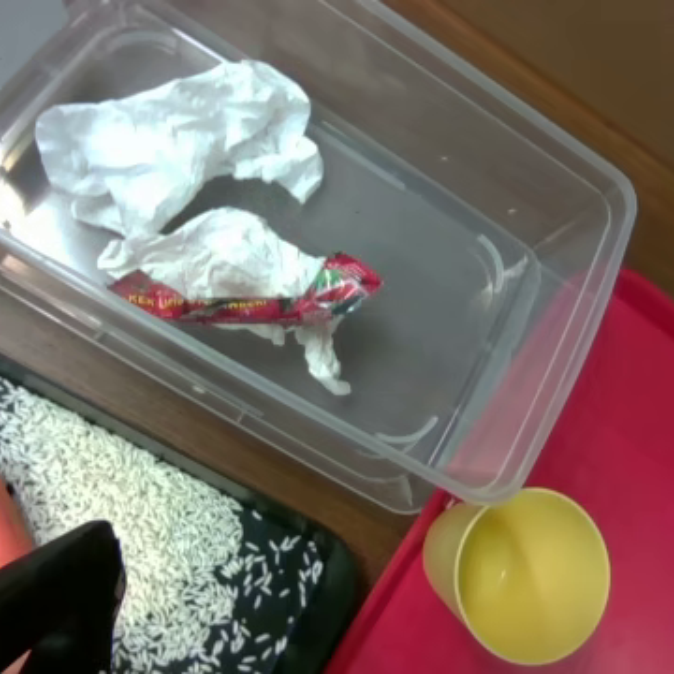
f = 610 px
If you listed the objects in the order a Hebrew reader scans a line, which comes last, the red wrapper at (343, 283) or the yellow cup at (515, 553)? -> the red wrapper
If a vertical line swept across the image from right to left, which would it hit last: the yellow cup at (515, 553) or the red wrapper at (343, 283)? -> the red wrapper
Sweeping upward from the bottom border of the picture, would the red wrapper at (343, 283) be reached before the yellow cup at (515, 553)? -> no
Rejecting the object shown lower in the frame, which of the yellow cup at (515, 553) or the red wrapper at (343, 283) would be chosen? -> the red wrapper
